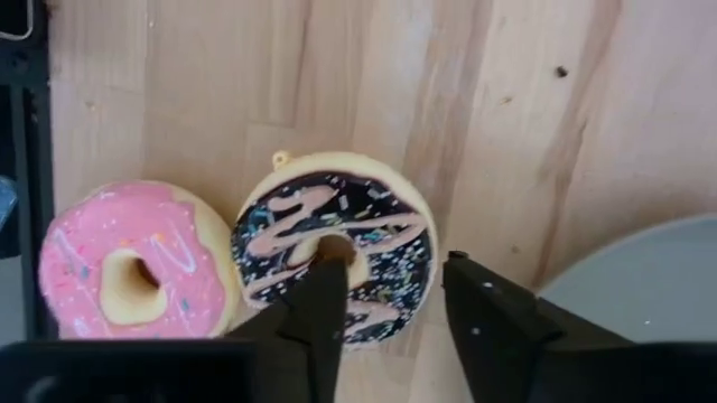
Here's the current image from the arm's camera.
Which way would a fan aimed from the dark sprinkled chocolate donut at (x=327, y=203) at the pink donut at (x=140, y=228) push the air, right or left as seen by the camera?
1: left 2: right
1
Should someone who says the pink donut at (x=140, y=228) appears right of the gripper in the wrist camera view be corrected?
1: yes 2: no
1
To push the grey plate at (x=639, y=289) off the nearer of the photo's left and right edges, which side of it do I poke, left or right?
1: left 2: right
1
